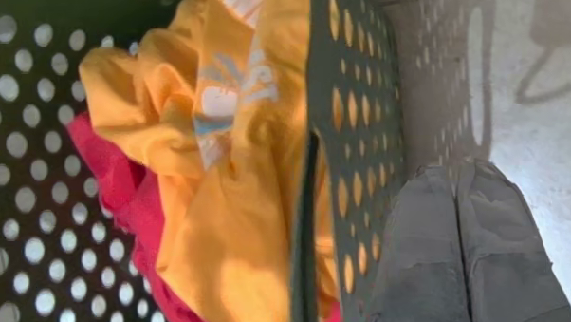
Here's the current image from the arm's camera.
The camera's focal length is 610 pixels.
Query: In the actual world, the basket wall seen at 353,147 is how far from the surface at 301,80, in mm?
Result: approx. 128 mm
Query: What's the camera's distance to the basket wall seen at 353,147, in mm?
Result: approx. 315 mm
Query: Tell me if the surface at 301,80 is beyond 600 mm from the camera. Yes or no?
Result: no
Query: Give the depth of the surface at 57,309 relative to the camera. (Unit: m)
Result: approx. 0.484 m
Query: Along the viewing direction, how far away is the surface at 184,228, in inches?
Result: approx. 16.6 in
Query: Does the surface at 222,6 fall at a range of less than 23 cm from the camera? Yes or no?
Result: no
